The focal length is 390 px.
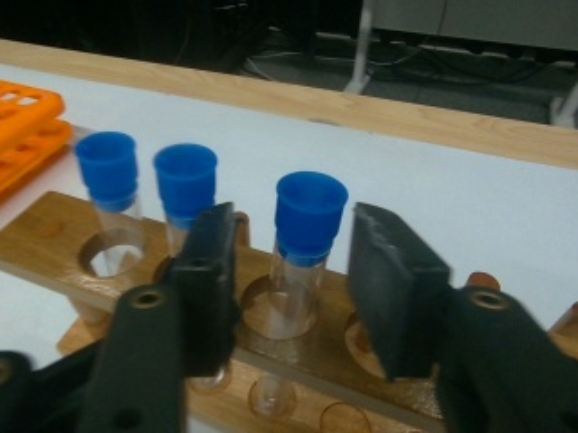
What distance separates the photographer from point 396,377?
76mm

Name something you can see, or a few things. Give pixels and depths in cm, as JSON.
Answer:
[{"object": "wooden rack", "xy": [42, 240], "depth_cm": 12.9}]

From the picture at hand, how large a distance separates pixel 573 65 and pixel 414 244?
2185 millimetres

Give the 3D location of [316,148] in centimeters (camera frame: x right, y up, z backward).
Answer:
(2.2, 5.4, -31.5)

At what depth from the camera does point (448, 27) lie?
1473 mm

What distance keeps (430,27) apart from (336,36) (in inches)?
26.40

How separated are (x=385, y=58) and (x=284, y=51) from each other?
0.495 m

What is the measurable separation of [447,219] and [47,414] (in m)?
0.247

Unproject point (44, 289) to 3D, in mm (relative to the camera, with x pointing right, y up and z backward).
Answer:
(-141, -42, -214)

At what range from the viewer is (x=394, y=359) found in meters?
0.075

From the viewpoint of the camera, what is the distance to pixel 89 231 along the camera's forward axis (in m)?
0.132

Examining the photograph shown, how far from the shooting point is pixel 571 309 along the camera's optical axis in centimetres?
13.3

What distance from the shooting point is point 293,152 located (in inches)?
12.29

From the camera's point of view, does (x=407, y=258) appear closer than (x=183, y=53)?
Yes

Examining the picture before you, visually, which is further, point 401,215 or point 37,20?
point 37,20

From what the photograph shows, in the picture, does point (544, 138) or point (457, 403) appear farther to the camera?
point (544, 138)

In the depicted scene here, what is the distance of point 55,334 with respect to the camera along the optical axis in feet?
0.639

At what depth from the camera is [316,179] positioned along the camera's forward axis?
79mm
